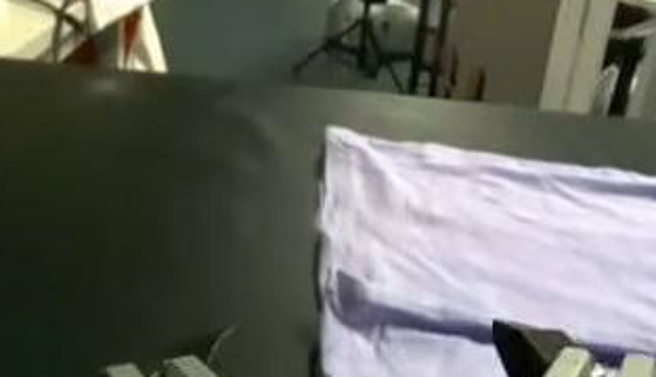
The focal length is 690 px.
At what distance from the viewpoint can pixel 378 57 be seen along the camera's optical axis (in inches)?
140.56

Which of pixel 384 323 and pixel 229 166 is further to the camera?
pixel 229 166

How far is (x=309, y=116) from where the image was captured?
53.9cm

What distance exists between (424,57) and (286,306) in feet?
11.036

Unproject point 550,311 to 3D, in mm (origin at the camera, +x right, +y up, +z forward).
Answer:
(108, -59, 334)

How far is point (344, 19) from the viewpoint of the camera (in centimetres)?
390.8

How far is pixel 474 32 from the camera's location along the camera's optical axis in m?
1.747

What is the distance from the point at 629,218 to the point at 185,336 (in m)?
0.293

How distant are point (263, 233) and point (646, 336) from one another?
0.650 feet

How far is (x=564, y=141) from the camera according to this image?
55.2 centimetres

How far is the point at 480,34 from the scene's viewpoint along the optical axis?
5.556ft

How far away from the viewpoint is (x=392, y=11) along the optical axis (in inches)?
145.07

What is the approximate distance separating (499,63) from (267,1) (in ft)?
11.328

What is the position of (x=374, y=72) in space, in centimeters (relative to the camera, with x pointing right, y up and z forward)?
(23.8, 59.5, 351.2)

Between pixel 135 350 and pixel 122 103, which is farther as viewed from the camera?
pixel 122 103

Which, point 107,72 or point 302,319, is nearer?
point 302,319

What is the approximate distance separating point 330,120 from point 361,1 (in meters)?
3.482

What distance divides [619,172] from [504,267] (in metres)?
0.185

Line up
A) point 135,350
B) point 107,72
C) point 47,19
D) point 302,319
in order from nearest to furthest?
point 135,350
point 302,319
point 107,72
point 47,19

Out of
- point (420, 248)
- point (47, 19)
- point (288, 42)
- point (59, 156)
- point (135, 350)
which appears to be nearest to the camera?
point (135, 350)

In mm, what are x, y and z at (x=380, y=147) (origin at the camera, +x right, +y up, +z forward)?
(37, 29, 488)

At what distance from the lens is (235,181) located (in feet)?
1.400

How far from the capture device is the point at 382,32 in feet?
12.200
